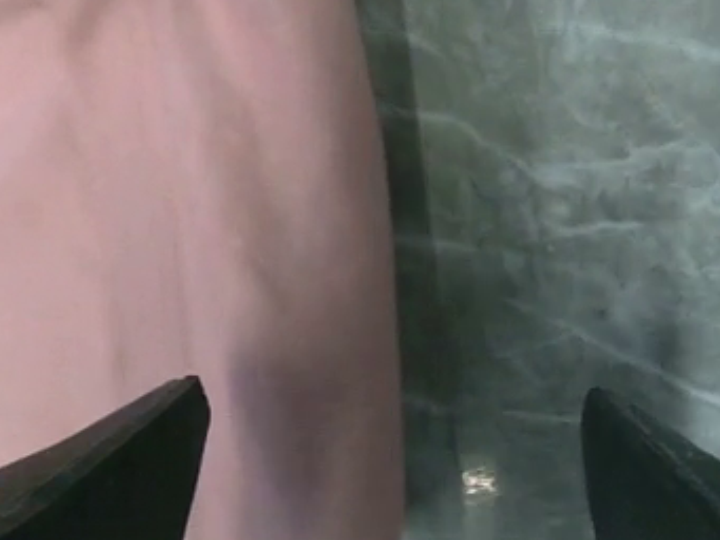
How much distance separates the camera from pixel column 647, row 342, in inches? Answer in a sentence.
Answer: The estimated depth of pixel column 647, row 342 from the camera is 6.8 in.
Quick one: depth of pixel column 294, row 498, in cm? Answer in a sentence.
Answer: Pixel column 294, row 498 appears at a camera distance of 17.3 cm.
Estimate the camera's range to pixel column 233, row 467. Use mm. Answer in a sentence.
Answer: The depth of pixel column 233, row 467 is 179 mm.
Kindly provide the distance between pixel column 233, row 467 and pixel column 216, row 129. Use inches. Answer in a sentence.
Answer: The distance separating pixel column 233, row 467 and pixel column 216, row 129 is roughly 2.9 in.
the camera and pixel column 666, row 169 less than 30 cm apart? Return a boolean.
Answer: true
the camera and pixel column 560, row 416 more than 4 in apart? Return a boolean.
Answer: true
